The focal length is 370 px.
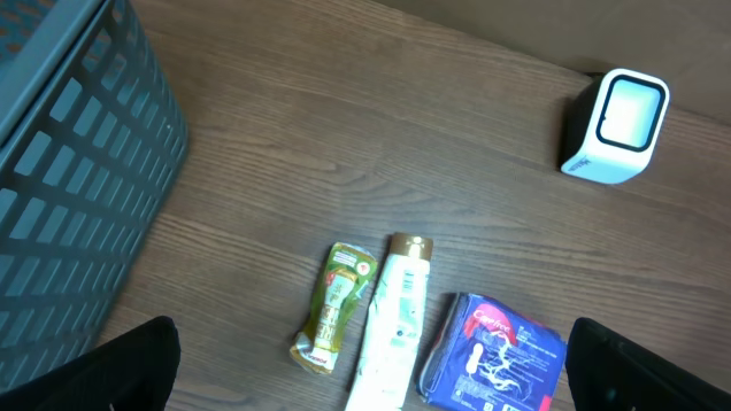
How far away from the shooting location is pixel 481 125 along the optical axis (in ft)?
1.678

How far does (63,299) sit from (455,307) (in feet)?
1.197

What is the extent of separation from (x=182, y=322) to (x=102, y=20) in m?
0.314

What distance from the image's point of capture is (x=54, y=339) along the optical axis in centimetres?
30.4

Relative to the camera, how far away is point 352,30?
1.716 ft

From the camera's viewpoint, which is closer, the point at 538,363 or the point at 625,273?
the point at 538,363

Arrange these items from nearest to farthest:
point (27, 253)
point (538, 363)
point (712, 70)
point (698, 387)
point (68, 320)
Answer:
point (698, 387) → point (27, 253) → point (68, 320) → point (538, 363) → point (712, 70)

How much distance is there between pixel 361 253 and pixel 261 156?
7.02 inches

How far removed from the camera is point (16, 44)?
0.406 m

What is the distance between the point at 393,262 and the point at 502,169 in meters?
0.206

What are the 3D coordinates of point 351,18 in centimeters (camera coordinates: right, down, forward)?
(-2.0, -26.4, 52.7)

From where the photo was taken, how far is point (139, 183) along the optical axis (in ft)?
1.162

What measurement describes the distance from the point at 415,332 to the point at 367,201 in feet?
0.544

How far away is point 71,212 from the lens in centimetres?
26.5

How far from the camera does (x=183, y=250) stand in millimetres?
434

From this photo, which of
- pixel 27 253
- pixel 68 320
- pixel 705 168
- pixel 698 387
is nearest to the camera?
pixel 698 387

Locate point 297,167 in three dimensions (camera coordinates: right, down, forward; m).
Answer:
(-0.086, -0.048, 0.471)

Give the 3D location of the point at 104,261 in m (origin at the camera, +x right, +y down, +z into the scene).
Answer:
(-0.241, 0.051, 0.342)

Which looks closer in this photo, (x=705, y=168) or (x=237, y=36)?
(x=237, y=36)

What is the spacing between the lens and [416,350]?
1.323 feet

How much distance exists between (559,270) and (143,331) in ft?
1.638

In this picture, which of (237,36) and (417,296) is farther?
(237,36)

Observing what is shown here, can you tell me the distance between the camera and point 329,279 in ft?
1.294
